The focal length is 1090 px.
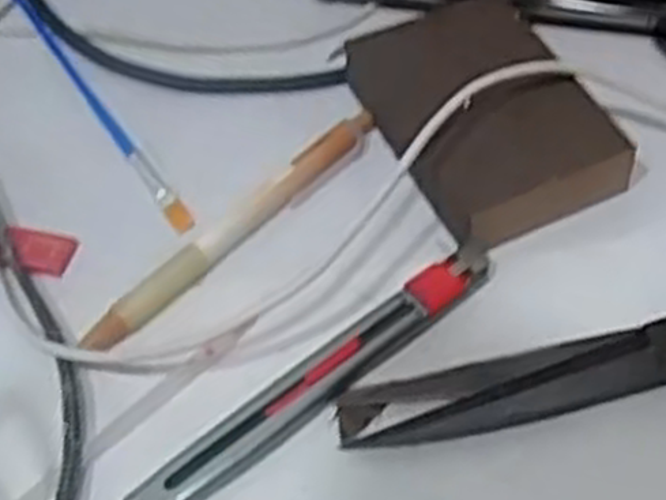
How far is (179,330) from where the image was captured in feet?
1.221

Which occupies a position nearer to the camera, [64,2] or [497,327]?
[497,327]

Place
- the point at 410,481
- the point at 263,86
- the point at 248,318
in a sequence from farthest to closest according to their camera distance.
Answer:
the point at 263,86 → the point at 248,318 → the point at 410,481

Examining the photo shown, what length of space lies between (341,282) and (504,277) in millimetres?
57

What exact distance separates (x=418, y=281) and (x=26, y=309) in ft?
0.426

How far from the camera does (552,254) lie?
375 millimetres

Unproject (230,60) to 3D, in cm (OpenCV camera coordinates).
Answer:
(-4.1, -7.7, 44.9)

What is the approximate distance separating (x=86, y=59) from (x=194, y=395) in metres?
0.166

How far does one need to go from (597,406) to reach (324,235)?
11.7 centimetres

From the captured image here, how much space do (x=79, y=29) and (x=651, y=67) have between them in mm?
235

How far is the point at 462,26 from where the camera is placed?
397 millimetres

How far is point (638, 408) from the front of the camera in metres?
0.337

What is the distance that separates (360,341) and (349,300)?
0.024 metres

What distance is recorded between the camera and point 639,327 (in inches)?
13.75

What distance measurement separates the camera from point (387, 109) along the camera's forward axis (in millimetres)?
408

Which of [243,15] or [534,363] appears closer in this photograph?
[534,363]

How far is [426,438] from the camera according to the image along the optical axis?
0.339 m

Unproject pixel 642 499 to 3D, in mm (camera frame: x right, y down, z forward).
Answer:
(91, 74, 318)

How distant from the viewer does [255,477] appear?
1.094 feet

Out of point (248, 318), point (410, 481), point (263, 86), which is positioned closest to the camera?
point (410, 481)

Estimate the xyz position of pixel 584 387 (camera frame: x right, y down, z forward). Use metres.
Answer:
(0.080, 0.044, 0.342)

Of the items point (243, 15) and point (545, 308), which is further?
point (243, 15)

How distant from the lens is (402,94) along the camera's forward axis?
39.9cm
